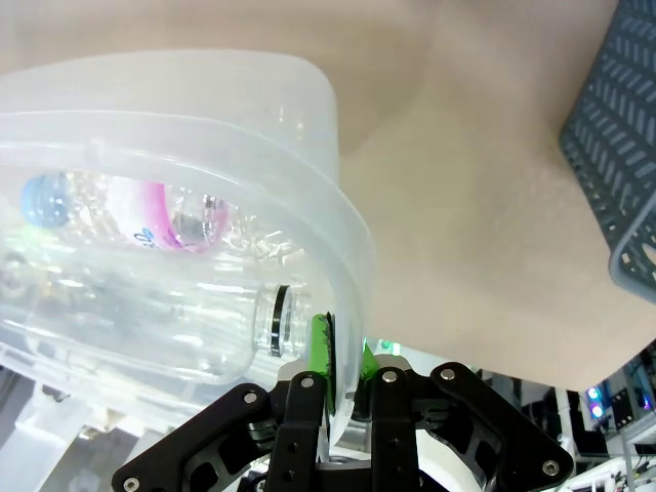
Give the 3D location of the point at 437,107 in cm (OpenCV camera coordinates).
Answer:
(7.3, -9.9, 23.1)

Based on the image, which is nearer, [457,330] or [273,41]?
[273,41]

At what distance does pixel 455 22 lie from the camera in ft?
0.62

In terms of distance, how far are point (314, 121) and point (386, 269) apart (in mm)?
153

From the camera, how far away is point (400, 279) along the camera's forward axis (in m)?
0.34

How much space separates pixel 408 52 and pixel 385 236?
152 millimetres

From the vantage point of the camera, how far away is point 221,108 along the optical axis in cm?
24.2

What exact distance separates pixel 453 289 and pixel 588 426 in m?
1.86

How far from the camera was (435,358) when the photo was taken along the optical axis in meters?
0.42

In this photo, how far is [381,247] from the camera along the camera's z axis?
12.60 inches

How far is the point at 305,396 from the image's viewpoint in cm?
10.7

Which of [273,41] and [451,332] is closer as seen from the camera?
[273,41]

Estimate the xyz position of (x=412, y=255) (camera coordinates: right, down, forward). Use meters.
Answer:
(0.074, 0.002, 0.321)

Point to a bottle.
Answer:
(134, 221)

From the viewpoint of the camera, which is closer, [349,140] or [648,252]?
[648,252]

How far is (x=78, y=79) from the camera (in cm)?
23.9

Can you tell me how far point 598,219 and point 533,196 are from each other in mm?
100

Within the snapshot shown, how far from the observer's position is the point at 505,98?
0.22 m
